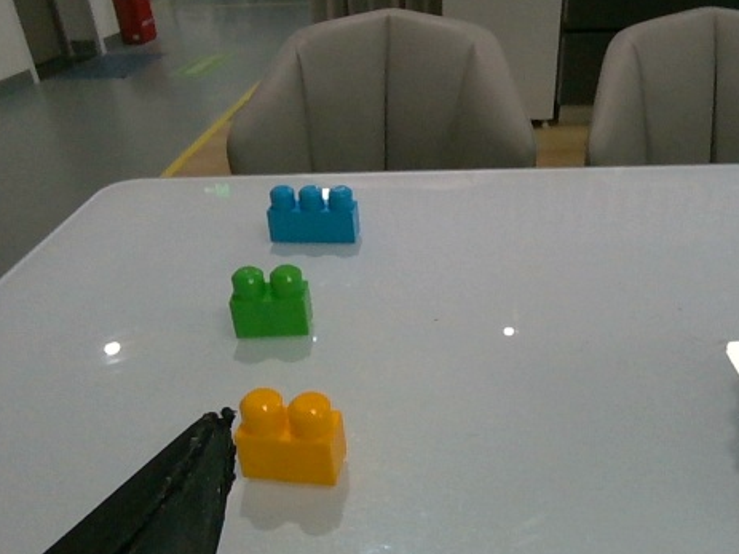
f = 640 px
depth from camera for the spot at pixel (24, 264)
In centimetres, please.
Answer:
73.2
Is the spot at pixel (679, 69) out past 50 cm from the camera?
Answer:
yes
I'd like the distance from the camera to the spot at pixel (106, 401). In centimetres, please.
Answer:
51.8
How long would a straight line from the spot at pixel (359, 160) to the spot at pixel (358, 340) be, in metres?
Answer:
0.554
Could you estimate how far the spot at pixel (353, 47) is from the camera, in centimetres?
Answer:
101.1
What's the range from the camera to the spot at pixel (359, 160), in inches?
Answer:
41.4
